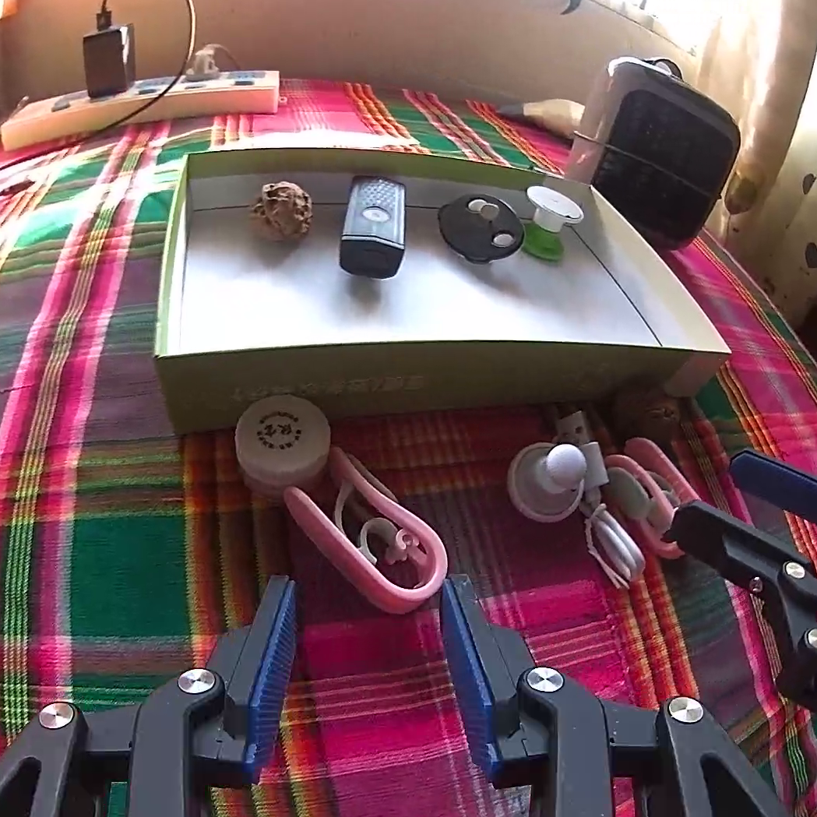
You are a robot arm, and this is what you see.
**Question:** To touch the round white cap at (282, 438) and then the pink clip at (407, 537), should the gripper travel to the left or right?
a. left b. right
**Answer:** b.

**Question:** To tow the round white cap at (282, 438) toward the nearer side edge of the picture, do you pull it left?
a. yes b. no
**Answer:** a.

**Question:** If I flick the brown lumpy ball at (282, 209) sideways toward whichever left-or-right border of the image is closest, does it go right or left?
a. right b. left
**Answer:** b.

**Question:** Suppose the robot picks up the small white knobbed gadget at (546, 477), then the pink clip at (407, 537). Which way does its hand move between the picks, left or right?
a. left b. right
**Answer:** a.

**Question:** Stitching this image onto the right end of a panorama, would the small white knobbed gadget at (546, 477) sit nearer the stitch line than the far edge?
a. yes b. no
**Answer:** b.

